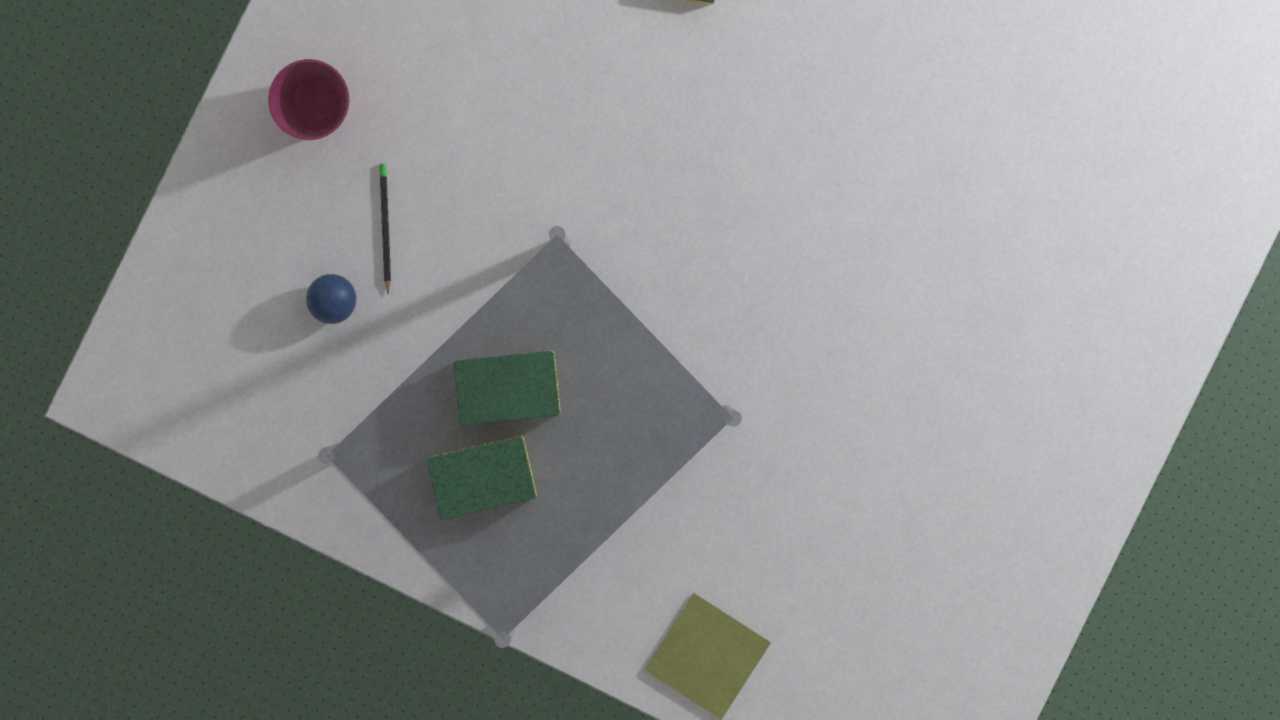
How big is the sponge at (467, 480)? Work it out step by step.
Real span: about 10.3 cm
Edge pixels: (433, 489), (529, 466)
Apparent span = sqrt((529 - 433)^2 + (489 - 466)^2) = 99 px
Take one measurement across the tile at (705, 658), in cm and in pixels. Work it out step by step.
Real span: about 10.3 cm
Edge pixels: (683, 694), (732, 617)
Apparent span = sqrt((732 - 683)^2 + (694 - 617)^2) = 91 px
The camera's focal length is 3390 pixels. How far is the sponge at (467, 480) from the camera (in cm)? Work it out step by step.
Depth = focal length * real span / apparent span = 3390 * 10.3 / 99 = 352.7 cm
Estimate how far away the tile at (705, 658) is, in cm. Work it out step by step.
Depth = focal length * real span / apparent span = 3390 * 10.3 / 91 = 383.7 cm
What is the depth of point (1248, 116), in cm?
384.1
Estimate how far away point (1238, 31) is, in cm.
384.1
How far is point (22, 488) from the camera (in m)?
4.686
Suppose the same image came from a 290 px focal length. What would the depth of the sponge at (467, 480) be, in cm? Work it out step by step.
Depth = focal length * real span / apparent span = 290 * 10.3 / 99 = 30.2 cm
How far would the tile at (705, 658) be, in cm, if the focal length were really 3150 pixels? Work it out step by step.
Depth = focal length * real span / apparent span = 3150 * 10.3 / 91 = 356.5 cm
